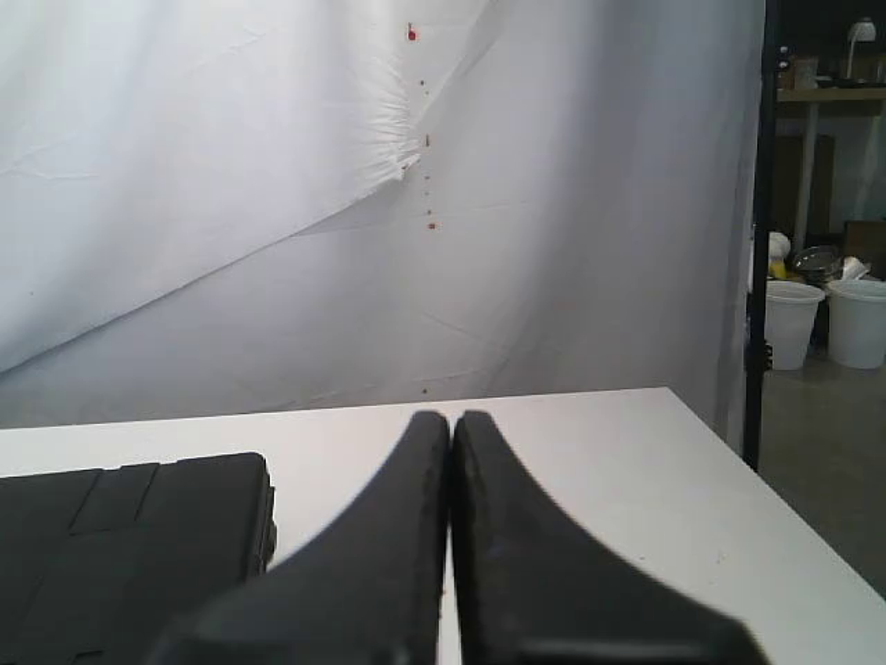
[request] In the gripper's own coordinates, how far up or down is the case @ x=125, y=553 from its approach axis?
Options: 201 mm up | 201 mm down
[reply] 201 mm down
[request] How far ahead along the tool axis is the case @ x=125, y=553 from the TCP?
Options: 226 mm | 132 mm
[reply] 226 mm
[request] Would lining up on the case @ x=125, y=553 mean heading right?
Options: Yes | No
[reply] No
